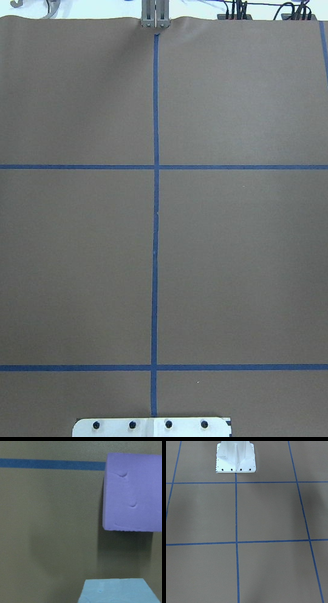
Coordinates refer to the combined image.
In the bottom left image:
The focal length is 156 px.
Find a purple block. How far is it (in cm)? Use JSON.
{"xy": [143, 491], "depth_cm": 12.2}
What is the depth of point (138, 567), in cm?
18.3
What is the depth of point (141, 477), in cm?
12.2
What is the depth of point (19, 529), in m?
0.176
